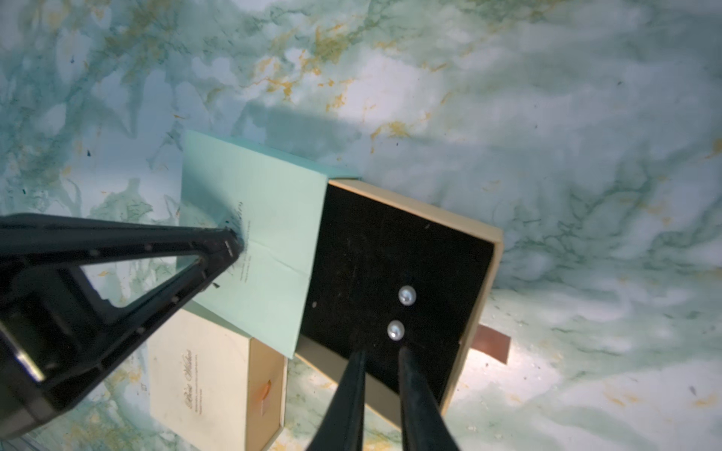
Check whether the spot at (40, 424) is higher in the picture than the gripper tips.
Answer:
No.
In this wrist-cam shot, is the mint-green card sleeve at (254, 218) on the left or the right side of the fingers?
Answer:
Easy: left.
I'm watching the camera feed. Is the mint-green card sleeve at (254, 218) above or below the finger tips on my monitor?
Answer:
The mint-green card sleeve at (254, 218) appears above the finger tips in the picture.
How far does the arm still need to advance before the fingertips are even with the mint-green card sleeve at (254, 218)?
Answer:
5.4 cm.
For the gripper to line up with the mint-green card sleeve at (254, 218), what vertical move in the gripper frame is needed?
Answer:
Nudge it 3.1 cm up.
